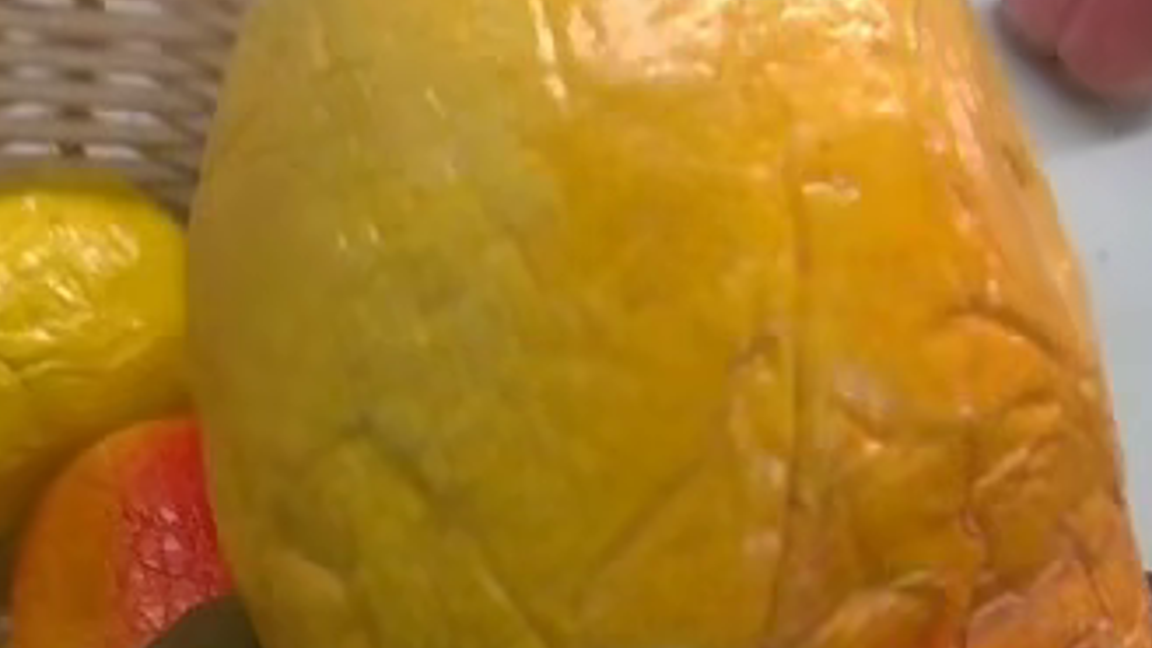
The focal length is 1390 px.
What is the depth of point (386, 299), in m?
0.071
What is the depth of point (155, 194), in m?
0.241
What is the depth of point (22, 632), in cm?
19.4
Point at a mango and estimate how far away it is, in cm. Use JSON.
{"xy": [667, 443], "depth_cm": 6.6}
